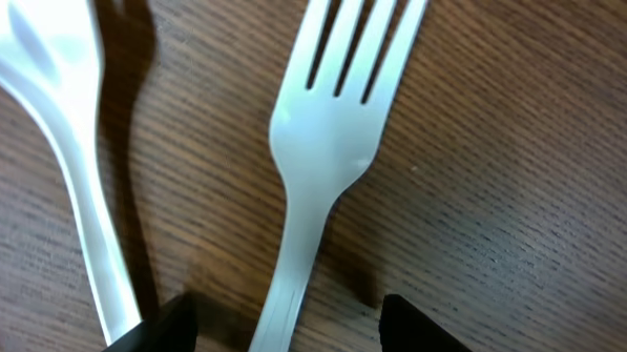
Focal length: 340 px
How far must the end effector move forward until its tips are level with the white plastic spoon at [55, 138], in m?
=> 0.005 metres
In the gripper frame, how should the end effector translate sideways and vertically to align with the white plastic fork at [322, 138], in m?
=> right by 0.009 metres / up by 0.046 metres
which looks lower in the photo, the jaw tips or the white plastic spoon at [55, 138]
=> the jaw tips
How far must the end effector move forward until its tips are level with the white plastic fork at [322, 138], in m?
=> 0.014 metres
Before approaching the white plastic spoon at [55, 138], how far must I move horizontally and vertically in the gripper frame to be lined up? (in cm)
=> left by 5.4 centimetres / up by 4.8 centimetres
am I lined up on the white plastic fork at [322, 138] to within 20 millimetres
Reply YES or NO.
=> NO
